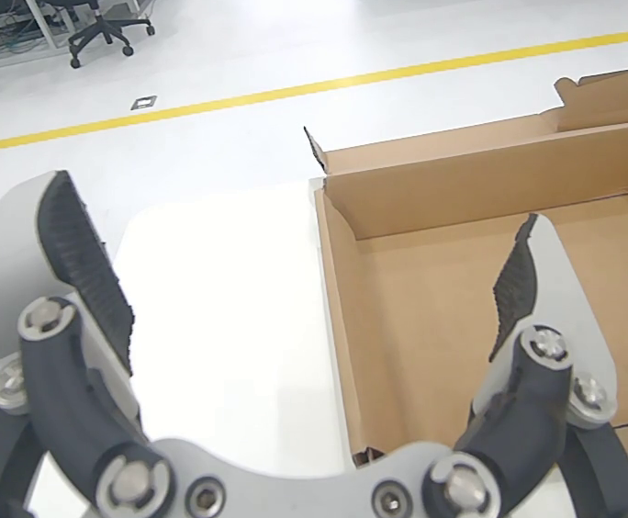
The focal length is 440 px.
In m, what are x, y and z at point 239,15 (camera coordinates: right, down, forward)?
(-0.513, -1.669, 2.793)

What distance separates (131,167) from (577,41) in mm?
2163

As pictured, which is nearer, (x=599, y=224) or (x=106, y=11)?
(x=599, y=224)

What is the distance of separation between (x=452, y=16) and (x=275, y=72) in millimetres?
1060

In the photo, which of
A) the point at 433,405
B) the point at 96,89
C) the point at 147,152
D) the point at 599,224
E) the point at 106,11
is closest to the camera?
the point at 433,405

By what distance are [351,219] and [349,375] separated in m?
0.18

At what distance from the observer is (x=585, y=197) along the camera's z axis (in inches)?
15.60

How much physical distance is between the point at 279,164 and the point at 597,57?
5.002 ft

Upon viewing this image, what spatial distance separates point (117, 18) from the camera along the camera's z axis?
2.90 meters

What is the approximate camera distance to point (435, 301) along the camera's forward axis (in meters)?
0.35

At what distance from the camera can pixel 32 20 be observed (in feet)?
10.68

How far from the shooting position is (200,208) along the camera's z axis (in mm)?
481

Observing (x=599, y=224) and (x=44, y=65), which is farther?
(x=44, y=65)

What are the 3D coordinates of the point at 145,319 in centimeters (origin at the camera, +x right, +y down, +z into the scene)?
(-14.9, 5.3, 39.4)

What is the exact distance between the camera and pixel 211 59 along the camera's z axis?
2403 millimetres

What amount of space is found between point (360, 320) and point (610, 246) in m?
0.23

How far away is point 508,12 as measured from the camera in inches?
89.35

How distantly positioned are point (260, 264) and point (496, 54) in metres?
2.08

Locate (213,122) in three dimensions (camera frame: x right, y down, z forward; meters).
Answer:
(-0.463, -0.624, 1.946)

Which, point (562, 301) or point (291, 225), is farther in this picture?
point (291, 225)

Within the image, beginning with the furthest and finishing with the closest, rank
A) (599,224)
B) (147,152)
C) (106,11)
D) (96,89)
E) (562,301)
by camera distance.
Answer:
(106,11) → (96,89) → (147,152) → (599,224) → (562,301)

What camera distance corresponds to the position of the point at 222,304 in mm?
395

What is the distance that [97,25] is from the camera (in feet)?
8.76
